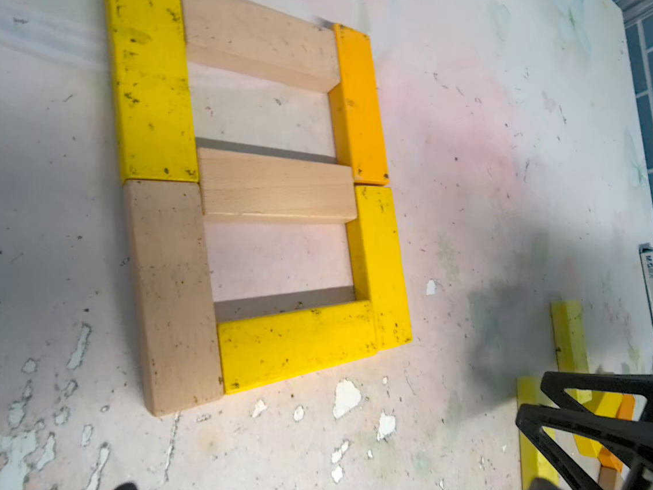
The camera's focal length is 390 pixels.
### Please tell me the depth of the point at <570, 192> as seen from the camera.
around 42.6 centimeters

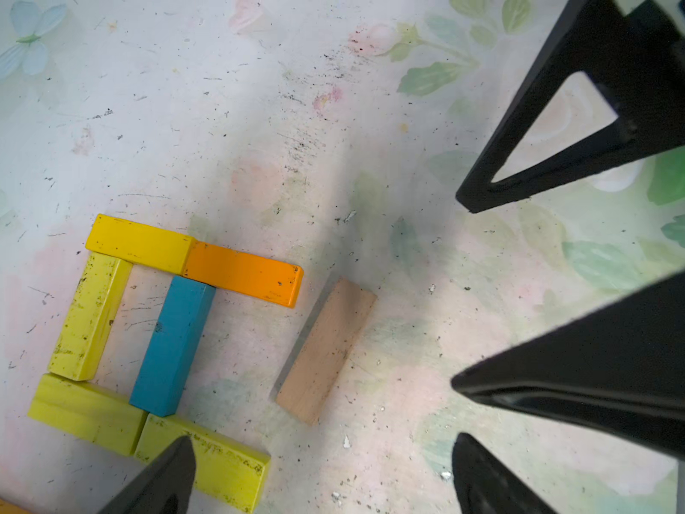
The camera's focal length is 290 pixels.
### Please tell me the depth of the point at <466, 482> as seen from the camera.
around 8.1 centimeters

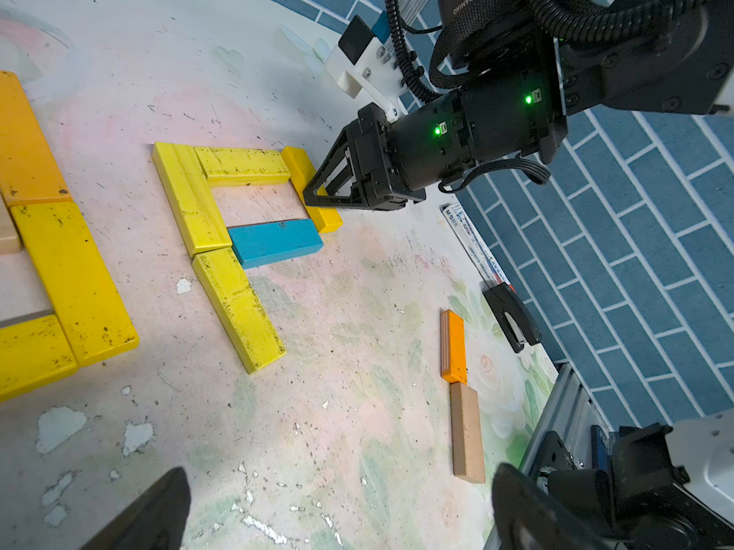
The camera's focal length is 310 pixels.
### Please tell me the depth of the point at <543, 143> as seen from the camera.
around 22.3 centimeters

